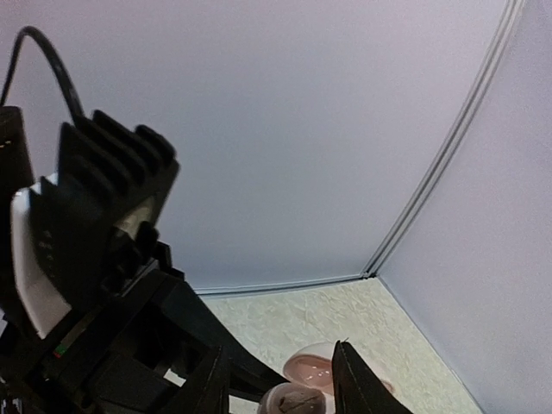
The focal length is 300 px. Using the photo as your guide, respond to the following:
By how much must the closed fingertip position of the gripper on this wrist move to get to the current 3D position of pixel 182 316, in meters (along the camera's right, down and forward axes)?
(-0.039, -0.008, 0.015)

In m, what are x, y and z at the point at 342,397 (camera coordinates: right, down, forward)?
(0.021, 0.060, 0.077)

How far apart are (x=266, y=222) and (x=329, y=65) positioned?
28.8cm

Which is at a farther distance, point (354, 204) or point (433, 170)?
point (433, 170)

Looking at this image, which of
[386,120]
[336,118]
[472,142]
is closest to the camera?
[336,118]

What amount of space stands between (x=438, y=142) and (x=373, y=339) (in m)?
0.468

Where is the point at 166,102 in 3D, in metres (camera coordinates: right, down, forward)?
(-0.138, -0.129, 0.335)

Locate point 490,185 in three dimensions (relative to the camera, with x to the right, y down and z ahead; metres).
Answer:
(0.472, -0.046, 0.533)

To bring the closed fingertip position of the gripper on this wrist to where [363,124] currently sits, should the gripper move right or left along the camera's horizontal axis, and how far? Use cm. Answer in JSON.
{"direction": "right", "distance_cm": 15.0}

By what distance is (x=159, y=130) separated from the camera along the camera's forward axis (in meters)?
0.352

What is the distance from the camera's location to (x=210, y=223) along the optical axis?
1.566 feet

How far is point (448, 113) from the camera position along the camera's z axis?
0.566m

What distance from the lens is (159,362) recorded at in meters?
0.123

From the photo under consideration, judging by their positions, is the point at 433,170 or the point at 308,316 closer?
the point at 308,316

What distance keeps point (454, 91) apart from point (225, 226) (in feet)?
1.824

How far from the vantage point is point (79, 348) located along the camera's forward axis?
0.264 ft

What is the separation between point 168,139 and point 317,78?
0.228m

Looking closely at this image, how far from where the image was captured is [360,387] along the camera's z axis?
0.207ft

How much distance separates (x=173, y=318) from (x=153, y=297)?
0.043ft

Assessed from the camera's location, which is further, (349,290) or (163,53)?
(349,290)

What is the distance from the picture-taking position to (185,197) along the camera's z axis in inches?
16.84

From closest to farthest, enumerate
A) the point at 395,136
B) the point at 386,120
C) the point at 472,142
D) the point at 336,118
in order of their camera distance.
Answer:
the point at 336,118 < the point at 386,120 < the point at 395,136 < the point at 472,142

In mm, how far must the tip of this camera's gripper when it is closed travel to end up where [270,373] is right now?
23

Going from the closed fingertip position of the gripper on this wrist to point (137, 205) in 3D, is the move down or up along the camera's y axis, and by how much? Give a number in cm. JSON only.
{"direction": "up", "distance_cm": 5.3}

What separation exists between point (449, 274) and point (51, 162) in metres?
0.797

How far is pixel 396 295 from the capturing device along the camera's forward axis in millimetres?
729

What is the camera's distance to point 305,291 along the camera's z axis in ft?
2.024
